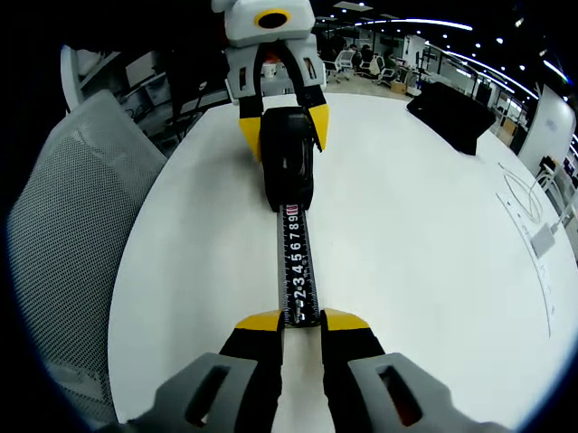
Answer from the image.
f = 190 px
Is it the surface at x=150, y=312 or the surface at x=254, y=72 that's closer to the camera?
=> the surface at x=150, y=312
Is it the surface at x=205, y=247 or the surface at x=411, y=95 that's closer to the camera?
=> the surface at x=205, y=247
Is it the surface at x=390, y=351 or the surface at x=198, y=148 that's closer to the camera?
=> the surface at x=390, y=351
distance from the surface at x=254, y=72 to the surface at x=390, y=351 in centimetres?
=> 25.6 cm
What's the depth to the surface at x=430, y=250 in centimetres?
=> 14.2 cm
